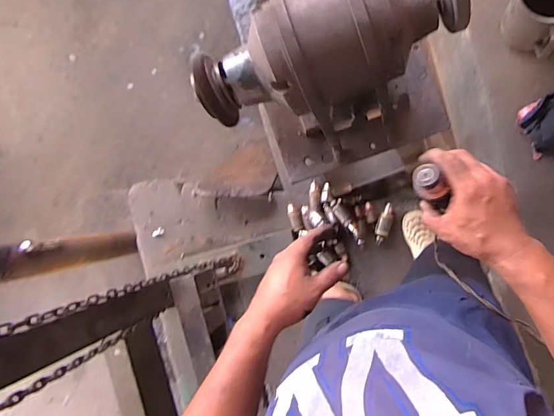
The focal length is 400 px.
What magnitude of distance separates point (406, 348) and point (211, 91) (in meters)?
0.427

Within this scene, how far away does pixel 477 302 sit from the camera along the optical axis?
56.8 centimetres

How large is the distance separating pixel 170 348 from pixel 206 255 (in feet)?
1.350

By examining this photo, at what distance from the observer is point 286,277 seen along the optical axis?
0.531 meters

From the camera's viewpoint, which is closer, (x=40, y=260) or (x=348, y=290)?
(x=348, y=290)

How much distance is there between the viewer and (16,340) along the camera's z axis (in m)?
0.668

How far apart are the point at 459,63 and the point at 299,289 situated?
895 millimetres

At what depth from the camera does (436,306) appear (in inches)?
23.07

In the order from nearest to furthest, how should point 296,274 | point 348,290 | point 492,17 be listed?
1. point 296,274
2. point 492,17
3. point 348,290

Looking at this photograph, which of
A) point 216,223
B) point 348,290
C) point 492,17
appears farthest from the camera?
point 216,223

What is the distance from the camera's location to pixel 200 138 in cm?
251.1

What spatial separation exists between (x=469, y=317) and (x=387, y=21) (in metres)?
0.415

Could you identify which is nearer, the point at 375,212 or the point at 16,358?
the point at 16,358

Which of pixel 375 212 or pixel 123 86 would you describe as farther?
pixel 123 86

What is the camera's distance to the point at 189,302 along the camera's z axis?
1.048 metres

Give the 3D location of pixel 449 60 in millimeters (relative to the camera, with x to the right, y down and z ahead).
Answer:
(542, -465, 1172)

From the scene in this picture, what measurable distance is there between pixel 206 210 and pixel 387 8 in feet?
4.111

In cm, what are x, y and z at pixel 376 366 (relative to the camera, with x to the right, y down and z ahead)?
(9.4, 14.7, 36.4)

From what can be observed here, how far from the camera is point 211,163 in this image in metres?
2.476

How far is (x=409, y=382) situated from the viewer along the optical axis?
32.3cm

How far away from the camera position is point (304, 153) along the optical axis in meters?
0.739

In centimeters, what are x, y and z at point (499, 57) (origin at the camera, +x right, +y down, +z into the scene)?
(52.5, -35.8, 85.9)

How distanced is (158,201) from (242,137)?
882mm
